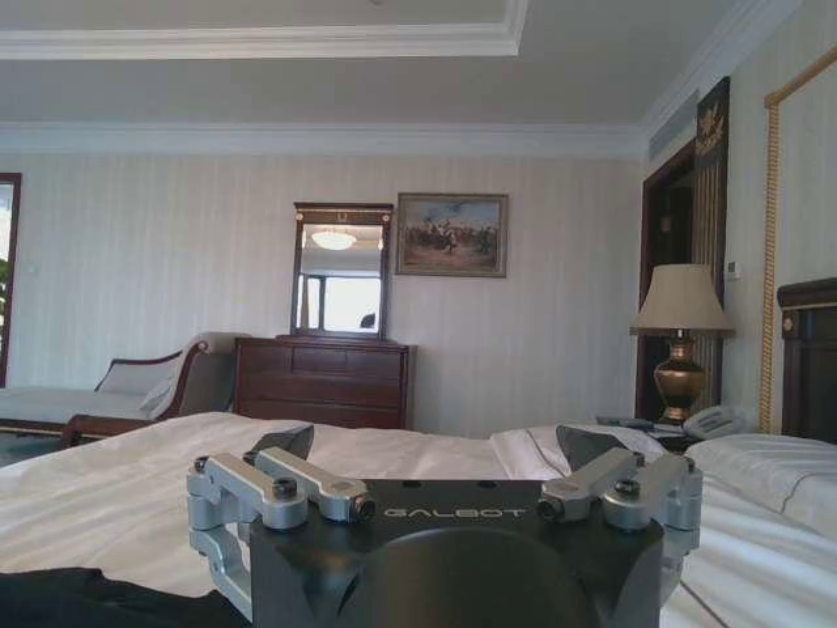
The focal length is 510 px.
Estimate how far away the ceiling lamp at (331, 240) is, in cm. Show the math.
Physical span ≈ 31.8 cm
Edge pixels: (311, 237), (354, 244)
Span in the image = √((354 - 311)² + (244 - 237)²) = 44 px
Depth = focal length · physical span / span in the image = 510 · 31.8 / 44 = 368.6 cm
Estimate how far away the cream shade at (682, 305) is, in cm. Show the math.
Physical span ≈ 29.4 cm
Edge pixels: (682, 264), (682, 329)
Span in the image = 329 - 264 = 65 px
Depth = focal length · physical span / span in the image = 510 · 29.4 / 65 = 230.7 cm
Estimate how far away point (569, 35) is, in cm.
253.5
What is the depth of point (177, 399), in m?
3.09
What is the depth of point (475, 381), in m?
3.60
